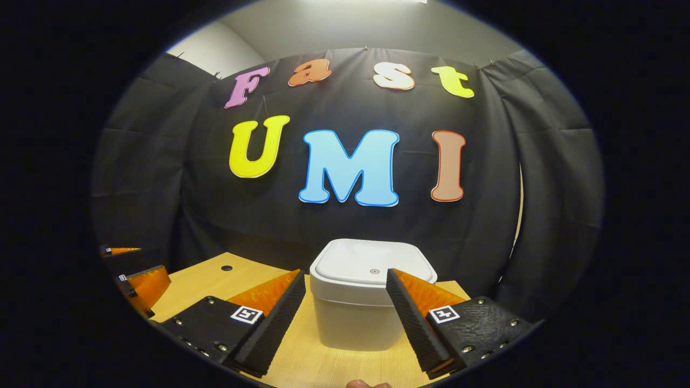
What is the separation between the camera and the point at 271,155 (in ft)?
1.861

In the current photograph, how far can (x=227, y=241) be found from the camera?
2.135 feet

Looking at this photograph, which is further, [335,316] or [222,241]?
[222,241]

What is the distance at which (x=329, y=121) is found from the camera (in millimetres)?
555

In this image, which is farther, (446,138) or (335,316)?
(446,138)

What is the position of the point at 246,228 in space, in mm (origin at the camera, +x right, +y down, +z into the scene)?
(-424, 141, 624)

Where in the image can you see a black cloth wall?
[161,178]

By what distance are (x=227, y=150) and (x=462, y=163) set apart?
959mm

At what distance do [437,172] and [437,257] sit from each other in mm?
368

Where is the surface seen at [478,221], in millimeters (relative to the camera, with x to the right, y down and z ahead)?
(526, 99, 523)

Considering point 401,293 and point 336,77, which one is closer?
point 401,293

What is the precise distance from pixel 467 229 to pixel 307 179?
64.5cm

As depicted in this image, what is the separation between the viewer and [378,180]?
534mm

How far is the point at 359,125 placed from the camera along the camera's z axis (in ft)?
1.780

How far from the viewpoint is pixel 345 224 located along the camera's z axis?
0.576 meters

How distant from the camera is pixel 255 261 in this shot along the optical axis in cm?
64.9

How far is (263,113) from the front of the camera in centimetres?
57.6

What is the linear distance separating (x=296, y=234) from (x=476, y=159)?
766 mm

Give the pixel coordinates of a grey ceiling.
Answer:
[350,26]
